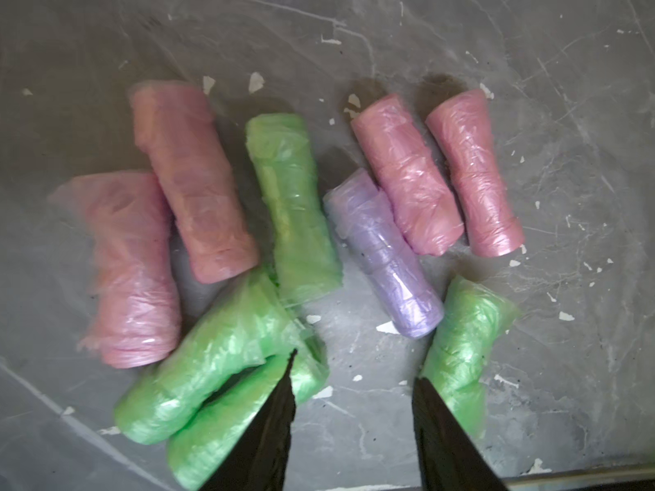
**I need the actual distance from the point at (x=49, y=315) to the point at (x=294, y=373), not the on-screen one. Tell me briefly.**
157 millimeters

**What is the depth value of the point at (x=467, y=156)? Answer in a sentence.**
That's 168 millimeters.

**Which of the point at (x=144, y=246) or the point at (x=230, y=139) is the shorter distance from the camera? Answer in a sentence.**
The point at (x=144, y=246) is in front.

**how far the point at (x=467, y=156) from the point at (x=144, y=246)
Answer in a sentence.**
My estimate is 195 millimeters.

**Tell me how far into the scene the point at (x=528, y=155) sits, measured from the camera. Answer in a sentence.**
It's roughly 203 millimeters from the lens.

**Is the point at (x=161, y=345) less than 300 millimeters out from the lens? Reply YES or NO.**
YES

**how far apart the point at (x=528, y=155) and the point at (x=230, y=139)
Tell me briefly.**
Approximately 223 millimeters.

